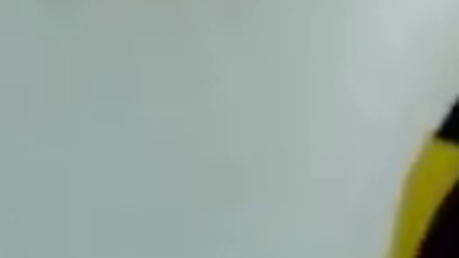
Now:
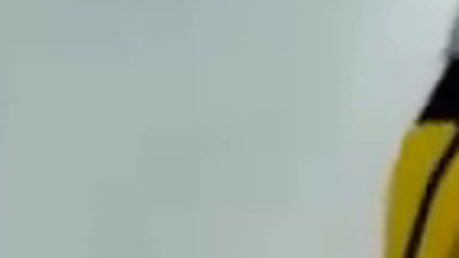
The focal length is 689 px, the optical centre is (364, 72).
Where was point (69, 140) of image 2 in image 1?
[95, 174]
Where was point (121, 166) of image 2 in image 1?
[157, 203]
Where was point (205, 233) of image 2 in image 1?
out of view
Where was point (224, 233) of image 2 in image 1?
out of view
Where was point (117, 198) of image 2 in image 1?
[159, 240]
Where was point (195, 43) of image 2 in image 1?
[218, 65]
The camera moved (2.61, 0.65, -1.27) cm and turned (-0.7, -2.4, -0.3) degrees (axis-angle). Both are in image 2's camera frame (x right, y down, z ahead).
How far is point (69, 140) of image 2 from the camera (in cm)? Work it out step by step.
Same point in image 1: (95, 174)
Lens distortion: too large to triangulate
Estimated depth ≈ 23.3 cm
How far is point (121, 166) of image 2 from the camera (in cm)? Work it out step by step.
Same point in image 1: (157, 203)
Lens distortion: too large to triangulate
Estimated depth ≈ 22.0 cm
